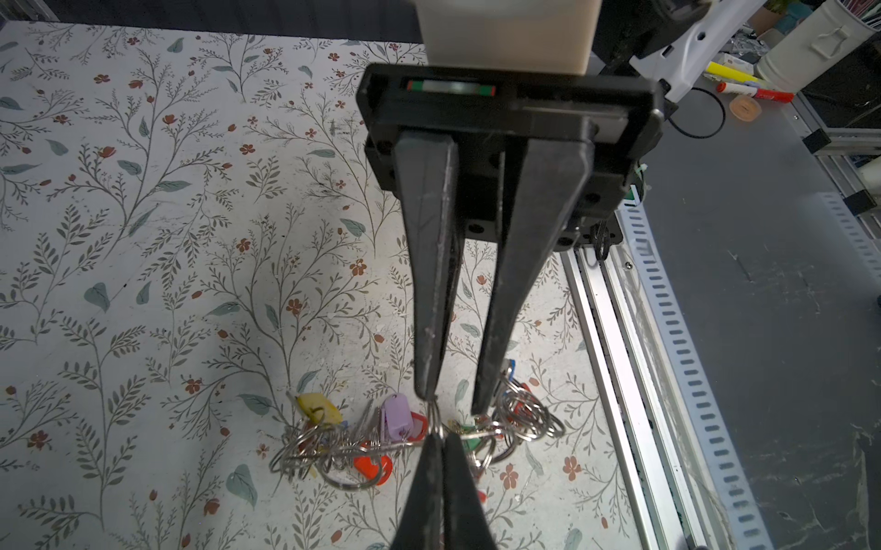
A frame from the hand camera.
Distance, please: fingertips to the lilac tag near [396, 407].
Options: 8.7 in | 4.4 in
8.7 in
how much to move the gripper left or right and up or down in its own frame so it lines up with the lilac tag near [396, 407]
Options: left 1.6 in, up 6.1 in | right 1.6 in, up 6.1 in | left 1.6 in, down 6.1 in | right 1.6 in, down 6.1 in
left 1.6 in, down 6.1 in
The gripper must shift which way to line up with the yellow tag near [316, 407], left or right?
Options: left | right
left
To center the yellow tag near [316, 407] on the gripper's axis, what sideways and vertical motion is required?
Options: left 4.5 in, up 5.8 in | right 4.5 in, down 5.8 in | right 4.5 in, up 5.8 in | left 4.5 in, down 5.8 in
left 4.5 in, down 5.8 in
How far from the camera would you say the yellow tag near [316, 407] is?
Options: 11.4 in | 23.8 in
11.4 in
